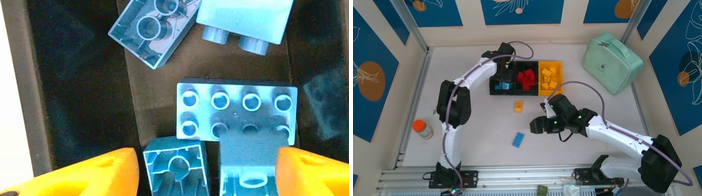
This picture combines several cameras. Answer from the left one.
Question: Quick one: gripper-relative move to the blue bin at (23, 70), all three components? Give it in metres.
Answer: Left 0.06 m / up 0.03 m / forward 0.01 m

